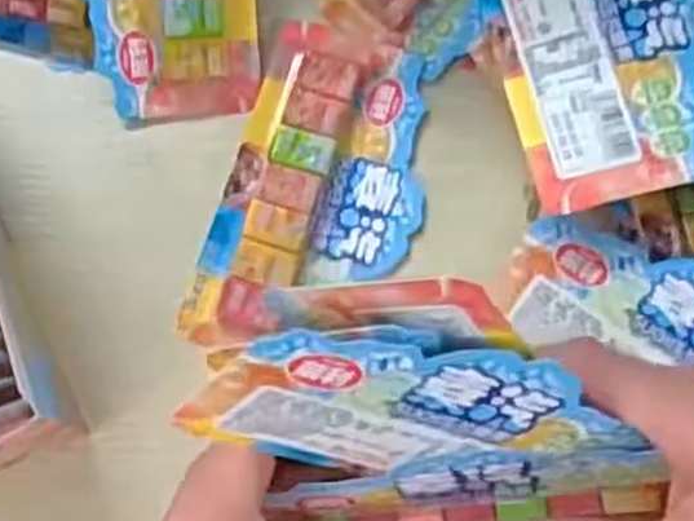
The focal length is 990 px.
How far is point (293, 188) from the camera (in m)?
0.403
